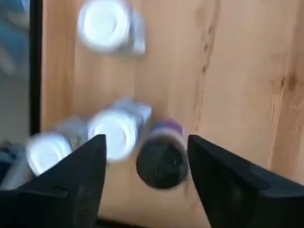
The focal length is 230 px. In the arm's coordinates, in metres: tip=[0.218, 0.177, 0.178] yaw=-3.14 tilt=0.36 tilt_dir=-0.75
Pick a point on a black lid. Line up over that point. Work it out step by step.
Black lid: pixel (161, 161)
Spot straight below the gripper: (174, 102)
Offset right in the picture: about -0.003 m
Offset up in the picture: about -0.039 m
Picture right, in the arm's axes = (cos(yaw), sin(yaw)) = (cos(-3.14), sin(-3.14)) = (-1.000, -0.002)
Picture up, in the arm's axes = (-sin(yaw), cos(yaw)) = (0.002, -1.000)
Move = offset right * picture right + offset up * picture up = -0.003 * (-1.000, -0.002) + (-0.039) * (0.002, -1.000) = (0.003, 0.039) m
Target = tip + move = (0.218, 0.177) + (0.003, 0.039) = (0.221, 0.216) m
Length of the move = sqrt(0.003^2 + 0.039^2) = 0.039 m
Lined up to begin with (within 0.02 m)? 0.039 >= 0.02, so no
